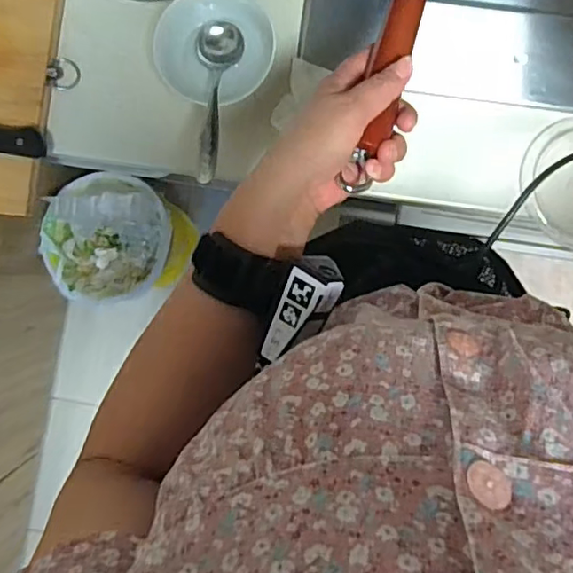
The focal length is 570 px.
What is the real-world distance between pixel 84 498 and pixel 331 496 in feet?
0.652

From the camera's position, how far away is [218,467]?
0.856 ft

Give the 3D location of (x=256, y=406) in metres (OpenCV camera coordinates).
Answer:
(-0.013, 0.050, 0.275)

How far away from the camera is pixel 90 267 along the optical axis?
1.255m

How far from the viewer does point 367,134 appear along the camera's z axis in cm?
36.9

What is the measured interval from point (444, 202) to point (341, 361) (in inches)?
12.59

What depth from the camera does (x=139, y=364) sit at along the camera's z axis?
1.297 ft

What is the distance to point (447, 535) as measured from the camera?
8.36 inches

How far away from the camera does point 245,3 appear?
522 millimetres

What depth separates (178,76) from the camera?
0.537 m

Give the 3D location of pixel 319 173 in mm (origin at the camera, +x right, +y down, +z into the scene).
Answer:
(22, -75, 358)

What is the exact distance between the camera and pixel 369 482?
0.760 feet

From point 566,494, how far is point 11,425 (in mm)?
1227

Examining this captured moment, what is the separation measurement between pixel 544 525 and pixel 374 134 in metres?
0.245

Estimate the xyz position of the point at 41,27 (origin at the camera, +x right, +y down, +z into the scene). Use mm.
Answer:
(-256, -273, 566)

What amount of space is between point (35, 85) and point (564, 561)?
593 millimetres

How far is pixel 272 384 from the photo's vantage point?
11.19 inches

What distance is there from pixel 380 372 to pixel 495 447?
57 mm
